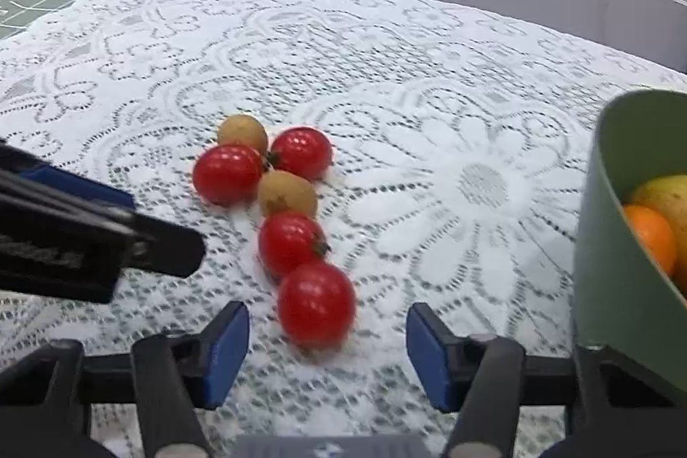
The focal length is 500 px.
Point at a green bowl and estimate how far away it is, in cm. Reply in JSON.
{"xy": [628, 306], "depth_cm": 13.0}
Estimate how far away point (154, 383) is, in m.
0.077
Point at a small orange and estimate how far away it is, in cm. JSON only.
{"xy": [650, 225], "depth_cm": 17.1}
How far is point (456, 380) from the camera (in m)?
0.092
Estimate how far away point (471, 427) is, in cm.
6.5
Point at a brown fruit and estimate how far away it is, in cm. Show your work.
Location: (283, 192)
Edge pixels: (257, 193), (316, 194)
Apparent size = √((316 − 257)² + (194 − 193)²) = 59 px
Actual size ≈ 2.6 cm
Depth = focal length × actual size / apparent size = 500 × 2.6 / 59 = 22.0 cm
